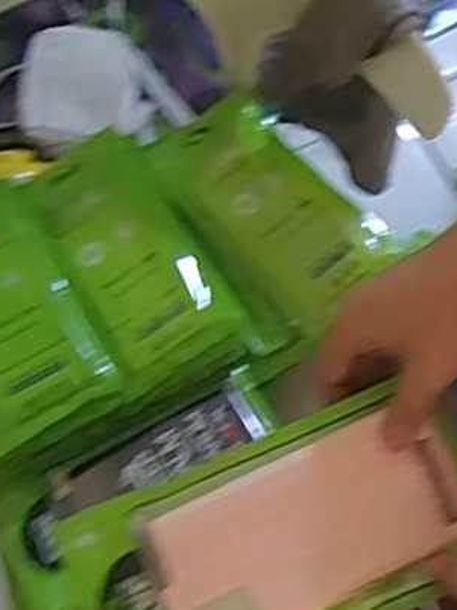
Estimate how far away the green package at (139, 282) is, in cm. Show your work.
Endpoints: (78, 145), (201, 379)
Real span ≈ 20.6 cm
Span in the image = sqrt((201 - 78)^2 + (379 - 145)^2) = 264 px
Focal length ≈ 920 px
Depth = focal length * real span / span in the image = 920 * 20.6 / 264 = 71.8 cm
